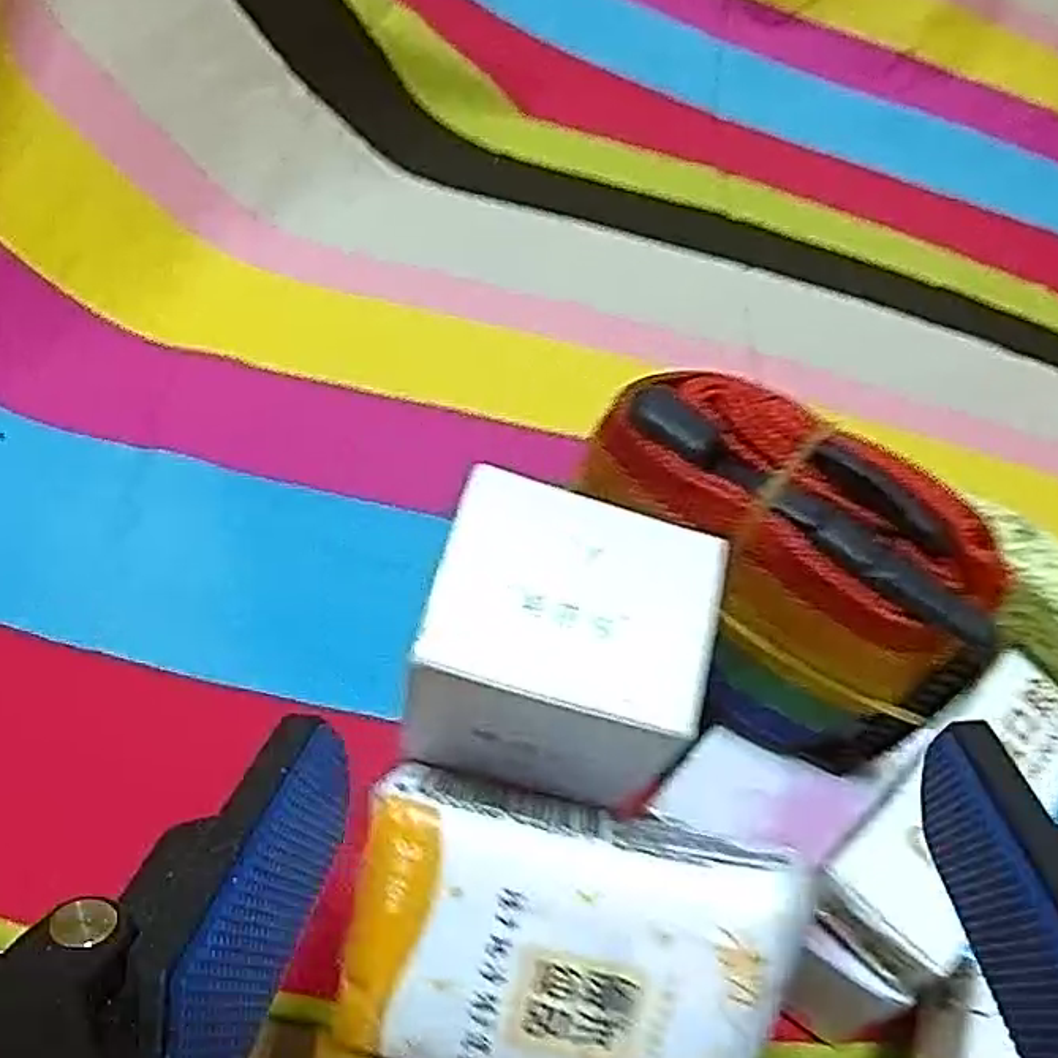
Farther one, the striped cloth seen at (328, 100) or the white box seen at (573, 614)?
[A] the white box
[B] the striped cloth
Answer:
[B] the striped cloth
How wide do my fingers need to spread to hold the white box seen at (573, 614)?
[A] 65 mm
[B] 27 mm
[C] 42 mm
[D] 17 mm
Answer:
[C] 42 mm
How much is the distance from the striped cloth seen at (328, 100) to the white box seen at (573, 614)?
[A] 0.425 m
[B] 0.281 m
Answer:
[B] 0.281 m
